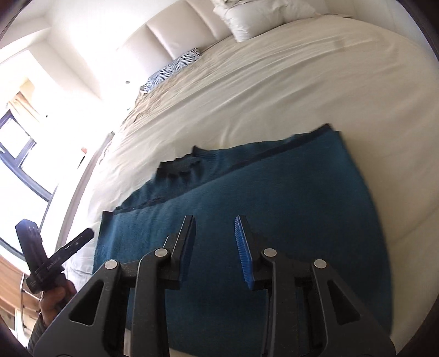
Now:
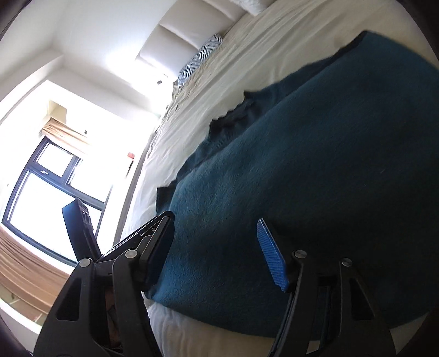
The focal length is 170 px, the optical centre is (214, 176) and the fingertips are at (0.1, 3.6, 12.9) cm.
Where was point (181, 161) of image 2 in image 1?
[128, 188]
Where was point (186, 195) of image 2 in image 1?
[128, 234]
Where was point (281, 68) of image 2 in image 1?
[234, 129]
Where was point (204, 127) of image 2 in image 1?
[154, 162]
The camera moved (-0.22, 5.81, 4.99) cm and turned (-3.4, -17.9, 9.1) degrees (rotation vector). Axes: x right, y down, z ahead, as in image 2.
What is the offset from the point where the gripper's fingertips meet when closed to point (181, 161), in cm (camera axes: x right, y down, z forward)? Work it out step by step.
In image 1: (128, 188)
Lens distortion: too large to triangulate
Depth: about 35.7 cm
Right of the camera: about -7.2 cm
Down from the camera: about -3.1 cm
From the fingertips = (right, down, depth) - fingertips = (-7.2, -3.1, 35.7) - (0.1, 3.6, 12.9) = (-7.3, -6.7, 22.8) cm
Would the fingertips close on that exact spot? no
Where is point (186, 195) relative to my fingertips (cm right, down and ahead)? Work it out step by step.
In image 1: (128, 234)
Lens distortion: too large to triangulate
Depth: about 24.3 cm
Right of the camera = (x - centre x) * depth / focal length = (186 - 214) * 24.3 / 170 = -4.0 cm
Down from the camera = (y - centre y) * depth / focal length = (195 - 176) * 24.3 / 170 = 2.7 cm
From the fingertips = (right, down, depth) - fingertips = (-4.0, 2.7, 24.3) - (0.1, 3.6, 12.9) = (-4.1, -0.9, 11.4) cm
Would the fingertips close on that exact spot? no
